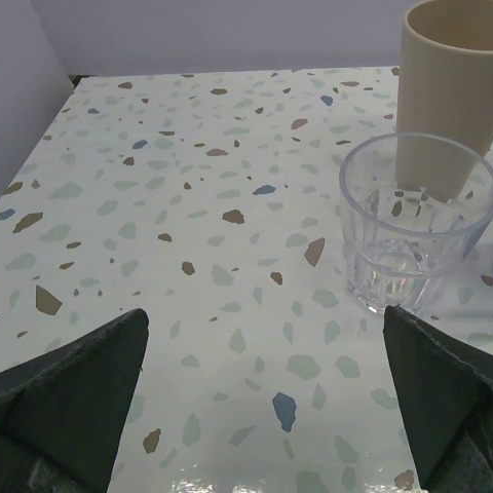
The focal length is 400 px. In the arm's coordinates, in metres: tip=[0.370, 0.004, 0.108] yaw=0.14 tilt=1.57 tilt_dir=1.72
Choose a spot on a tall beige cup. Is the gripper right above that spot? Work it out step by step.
Tall beige cup: pixel (470, 51)
Where the gripper would land: (285, 411)
Offset right in the image ~ 0.110 m
Offset up in the image ~ 0.145 m
Image right, in the arm's axes = (cos(yaw), sin(yaw)) = (cos(0.14), sin(0.14)) = (0.990, 0.140)
Image up, in the arm's axes = (-sin(yaw), cos(yaw)) = (-0.140, 0.990)
Move = offset right * image right + offset up * image up = 0.110 * (0.990, 0.140) + 0.145 * (-0.140, 0.990) = (0.089, 0.159) m
Goal = tip + move = (0.370, 0.004) + (0.089, 0.159) = (0.459, 0.163) m
Length of the move = sqrt(0.089**2 + 0.159**2) = 0.182 m
Lined up (within 0.02 m)? 0.182 >= 0.02, so no
